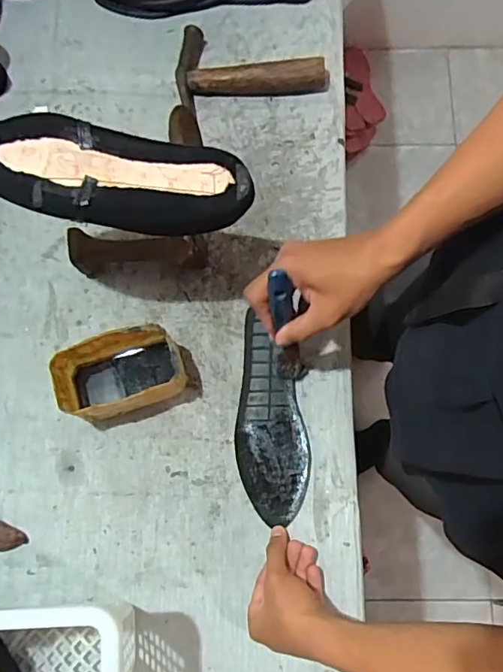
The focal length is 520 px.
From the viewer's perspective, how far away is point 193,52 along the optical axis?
0.689 metres

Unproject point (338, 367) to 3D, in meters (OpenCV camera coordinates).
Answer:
(0.096, 0.036, 0.579)

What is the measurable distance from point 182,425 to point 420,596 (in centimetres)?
92.1

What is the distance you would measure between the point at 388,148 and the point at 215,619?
1.351 m

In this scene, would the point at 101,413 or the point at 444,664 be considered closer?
the point at 444,664

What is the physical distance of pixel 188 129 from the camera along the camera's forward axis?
0.596 metres

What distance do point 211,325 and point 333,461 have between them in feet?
0.675

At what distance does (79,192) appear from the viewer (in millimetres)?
444

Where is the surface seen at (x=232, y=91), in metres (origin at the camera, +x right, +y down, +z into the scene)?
(-0.023, -0.294, 0.679)

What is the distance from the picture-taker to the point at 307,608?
0.441 metres

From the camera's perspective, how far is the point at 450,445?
1.337 feet

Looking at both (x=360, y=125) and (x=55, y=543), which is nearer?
(x=55, y=543)

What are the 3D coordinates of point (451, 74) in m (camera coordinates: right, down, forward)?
(0.580, -0.748, 1.603)

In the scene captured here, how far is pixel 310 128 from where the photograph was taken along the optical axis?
2.202 ft

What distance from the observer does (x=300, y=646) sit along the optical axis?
42.5 cm

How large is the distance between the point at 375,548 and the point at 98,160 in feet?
3.511

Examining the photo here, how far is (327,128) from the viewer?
66.7 cm

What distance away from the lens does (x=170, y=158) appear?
46.4 cm

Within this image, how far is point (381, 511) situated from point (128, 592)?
0.846 metres

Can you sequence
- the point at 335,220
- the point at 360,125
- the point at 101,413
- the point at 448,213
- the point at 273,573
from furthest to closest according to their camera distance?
the point at 360,125 → the point at 335,220 → the point at 101,413 → the point at 273,573 → the point at 448,213

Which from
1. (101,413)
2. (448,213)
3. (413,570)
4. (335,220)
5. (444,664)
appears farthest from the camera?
(413,570)

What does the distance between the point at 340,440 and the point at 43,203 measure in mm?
362

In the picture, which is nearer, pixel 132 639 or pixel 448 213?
pixel 448 213
